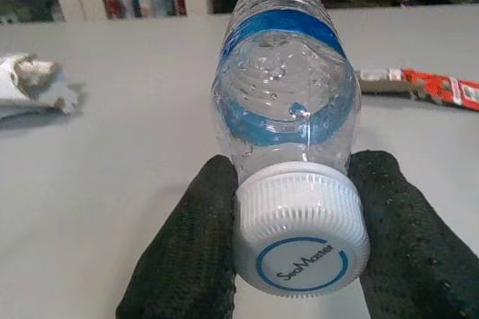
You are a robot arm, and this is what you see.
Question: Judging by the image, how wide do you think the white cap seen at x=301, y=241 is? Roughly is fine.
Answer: 3 centimeters

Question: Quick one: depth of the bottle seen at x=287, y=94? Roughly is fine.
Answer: 11 centimeters

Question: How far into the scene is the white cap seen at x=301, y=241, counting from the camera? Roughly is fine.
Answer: 7 centimeters

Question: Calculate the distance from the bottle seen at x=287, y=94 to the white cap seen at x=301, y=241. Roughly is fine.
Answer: 5 centimeters

